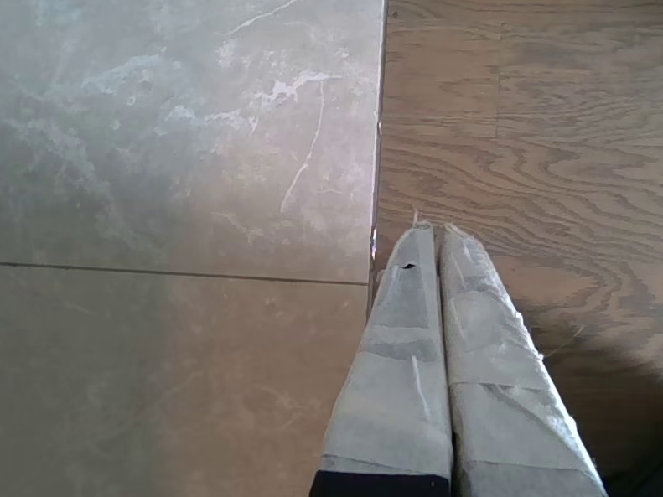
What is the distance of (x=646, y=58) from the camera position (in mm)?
560

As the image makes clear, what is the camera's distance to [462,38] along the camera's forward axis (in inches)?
23.21

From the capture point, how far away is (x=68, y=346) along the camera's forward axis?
0.638 metres

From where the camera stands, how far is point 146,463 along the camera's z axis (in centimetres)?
62.4

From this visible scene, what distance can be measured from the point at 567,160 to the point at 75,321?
0.580 meters

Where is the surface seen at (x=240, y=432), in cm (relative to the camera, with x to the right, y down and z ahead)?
(-9.8, 20.6, 60.4)

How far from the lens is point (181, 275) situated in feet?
2.025

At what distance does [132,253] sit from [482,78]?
0.435 m

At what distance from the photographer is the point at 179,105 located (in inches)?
24.68

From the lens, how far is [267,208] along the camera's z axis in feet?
1.997

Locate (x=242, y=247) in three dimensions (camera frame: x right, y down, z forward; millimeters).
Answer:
(-94, 0, 610)

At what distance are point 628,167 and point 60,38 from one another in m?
0.653

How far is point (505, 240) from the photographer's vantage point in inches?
22.75

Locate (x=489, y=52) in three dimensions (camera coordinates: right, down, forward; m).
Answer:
(0.177, -0.216, 0.585)

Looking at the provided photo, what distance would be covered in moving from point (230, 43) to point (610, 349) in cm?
54.4

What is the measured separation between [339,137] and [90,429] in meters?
0.437

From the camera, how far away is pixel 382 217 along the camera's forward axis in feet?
1.956

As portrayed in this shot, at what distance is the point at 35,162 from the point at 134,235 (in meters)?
0.143
